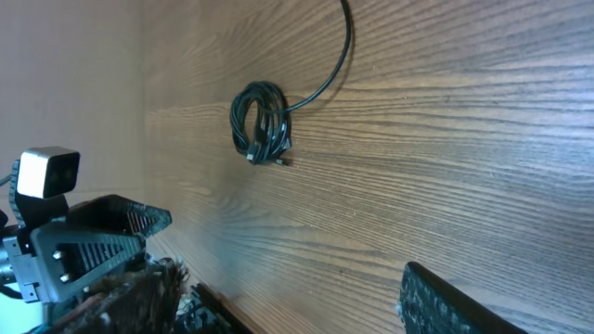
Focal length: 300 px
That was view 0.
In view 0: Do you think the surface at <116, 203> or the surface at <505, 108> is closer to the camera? The surface at <505, 108>
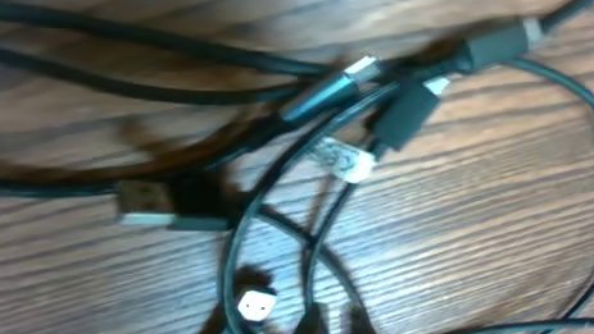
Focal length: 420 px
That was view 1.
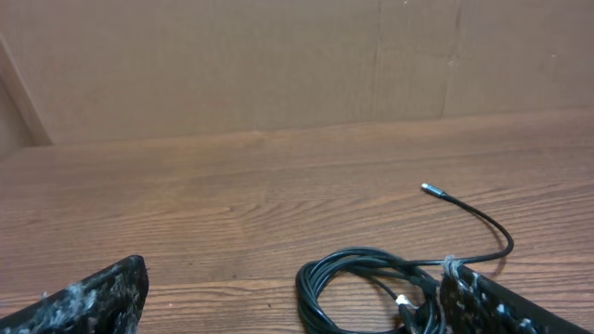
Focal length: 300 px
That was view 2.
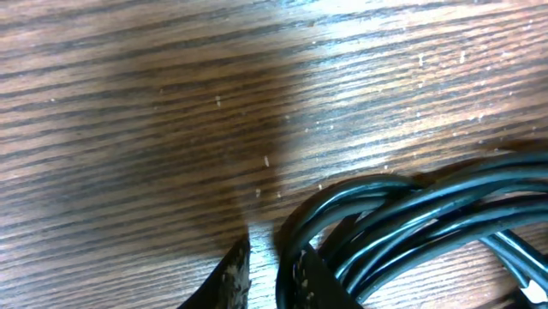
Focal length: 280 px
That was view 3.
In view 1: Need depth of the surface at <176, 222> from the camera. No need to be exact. 11 centimetres
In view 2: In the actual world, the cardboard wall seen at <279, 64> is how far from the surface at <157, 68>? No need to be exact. 22 centimetres
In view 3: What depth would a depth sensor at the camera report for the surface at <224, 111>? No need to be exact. 8 centimetres
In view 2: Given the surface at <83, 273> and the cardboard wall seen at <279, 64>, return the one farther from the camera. The cardboard wall seen at <279, 64>
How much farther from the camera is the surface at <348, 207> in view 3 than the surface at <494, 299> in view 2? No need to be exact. 2 centimetres
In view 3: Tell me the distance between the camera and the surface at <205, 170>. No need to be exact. 8 centimetres
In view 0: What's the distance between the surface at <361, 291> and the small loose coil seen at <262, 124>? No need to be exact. 23 centimetres
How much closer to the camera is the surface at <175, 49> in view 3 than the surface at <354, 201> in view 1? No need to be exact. 7 centimetres
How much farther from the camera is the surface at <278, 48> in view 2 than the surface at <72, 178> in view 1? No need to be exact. 42 centimetres
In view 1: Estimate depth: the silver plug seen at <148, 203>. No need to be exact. 11 centimetres
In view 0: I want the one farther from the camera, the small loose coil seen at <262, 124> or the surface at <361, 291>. The small loose coil seen at <262, 124>
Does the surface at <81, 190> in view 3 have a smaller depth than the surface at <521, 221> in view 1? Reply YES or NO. YES
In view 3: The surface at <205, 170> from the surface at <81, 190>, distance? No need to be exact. 4 centimetres
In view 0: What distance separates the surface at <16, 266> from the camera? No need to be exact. 25 centimetres
